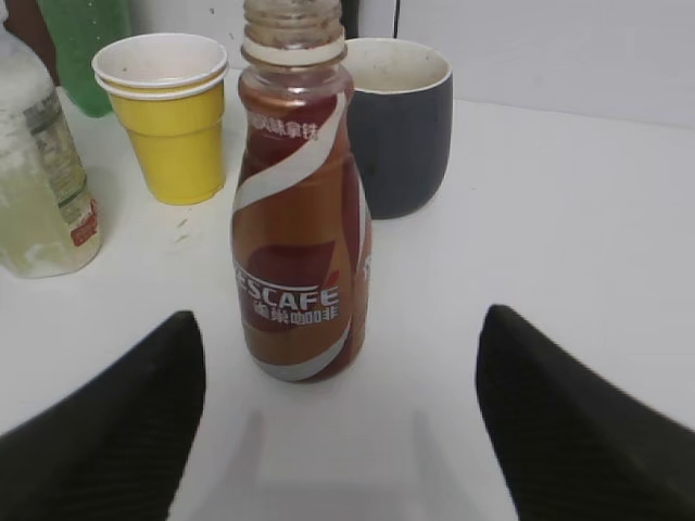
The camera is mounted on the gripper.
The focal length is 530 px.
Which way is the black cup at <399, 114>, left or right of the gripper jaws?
right

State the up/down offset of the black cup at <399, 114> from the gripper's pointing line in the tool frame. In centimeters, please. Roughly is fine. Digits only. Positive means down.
-2

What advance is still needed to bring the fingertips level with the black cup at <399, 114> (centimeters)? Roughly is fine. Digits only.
17

